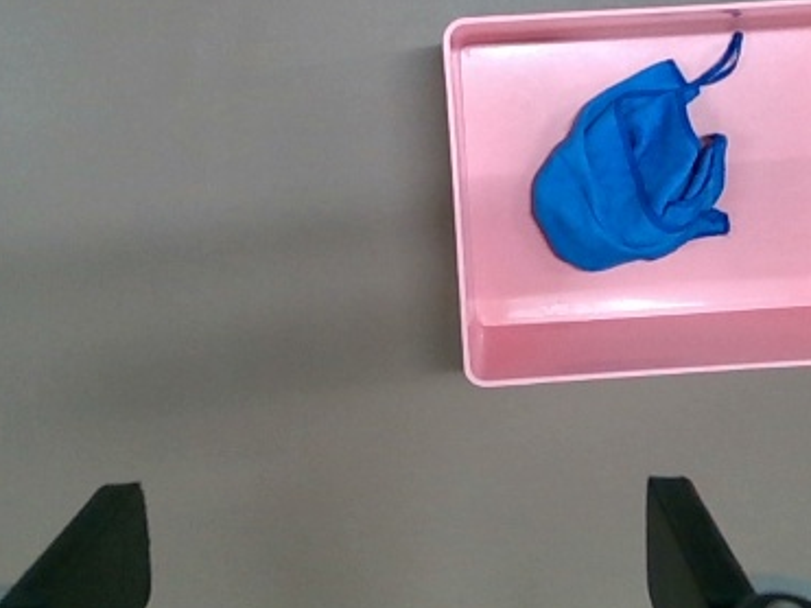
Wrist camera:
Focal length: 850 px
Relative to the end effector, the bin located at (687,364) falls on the right.
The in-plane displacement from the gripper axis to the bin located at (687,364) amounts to 17 centimeters to the right and 11 centimeters down.
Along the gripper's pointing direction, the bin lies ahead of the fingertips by 40 centimeters.
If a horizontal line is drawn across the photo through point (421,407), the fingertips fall below it.
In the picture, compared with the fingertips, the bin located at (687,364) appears higher.
